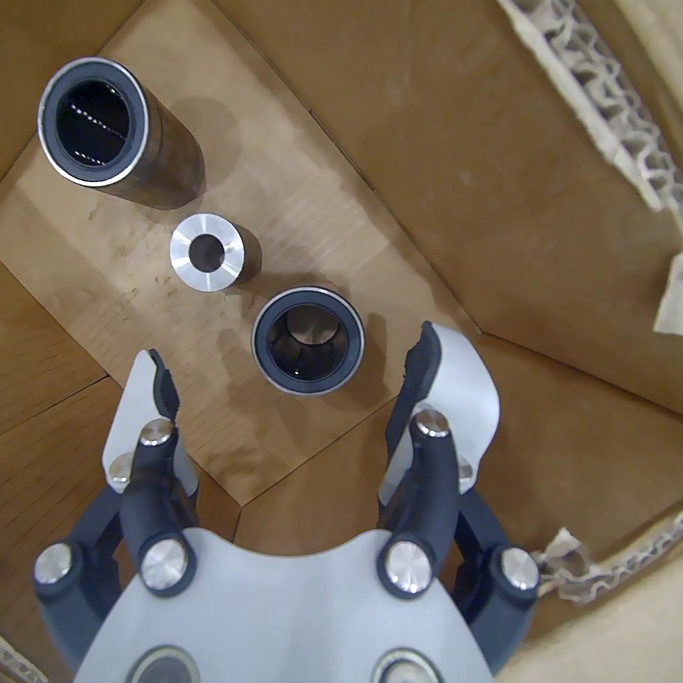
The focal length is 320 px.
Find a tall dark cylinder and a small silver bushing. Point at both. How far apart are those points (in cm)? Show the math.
Tall dark cylinder: at (102, 146), depth ≈ 15.5 cm
Small silver bushing: at (207, 251), depth ≈ 16.5 cm
Gap in the image plane ≈ 7.1 cm
Depth gap = 16.5 − 15.5 = 1.0 cm
Total distance = √(gap in the image plane² + depth gap²) = √(7.1² + 1.0²) = 7.2 cm
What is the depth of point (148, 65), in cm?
18.2
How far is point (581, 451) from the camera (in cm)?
9.9
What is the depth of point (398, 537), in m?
0.06
